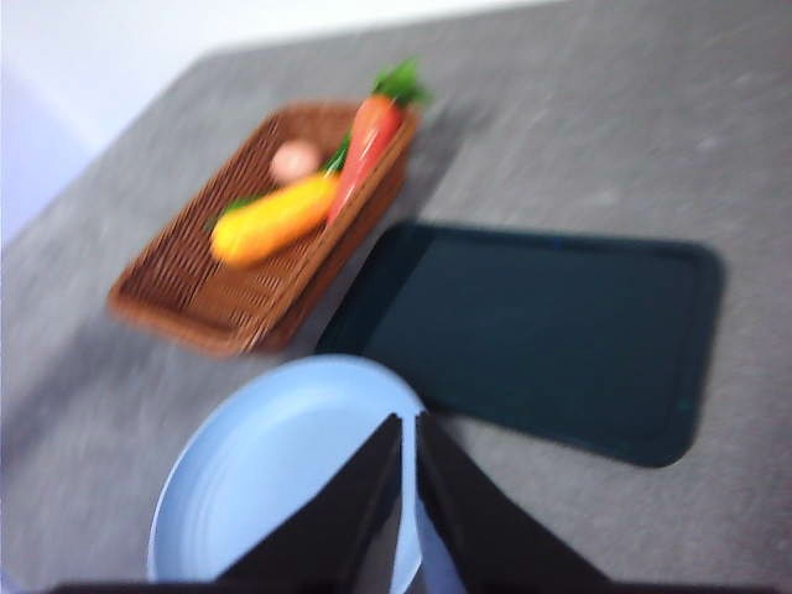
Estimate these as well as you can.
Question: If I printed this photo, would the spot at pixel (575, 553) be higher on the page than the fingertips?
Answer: no

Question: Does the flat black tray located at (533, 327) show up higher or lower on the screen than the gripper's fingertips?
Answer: higher

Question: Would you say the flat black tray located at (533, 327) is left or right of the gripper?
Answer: right

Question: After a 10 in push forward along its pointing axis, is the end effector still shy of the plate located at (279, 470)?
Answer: no

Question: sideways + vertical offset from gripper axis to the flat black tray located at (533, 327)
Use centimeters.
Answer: 8.7 to the right, 8.5 down

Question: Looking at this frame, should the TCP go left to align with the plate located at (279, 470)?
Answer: yes

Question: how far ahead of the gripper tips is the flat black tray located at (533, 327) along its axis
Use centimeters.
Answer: 24.1

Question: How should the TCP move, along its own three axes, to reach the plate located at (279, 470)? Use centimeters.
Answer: 8.8 to the left, 18.2 down, 21.3 forward

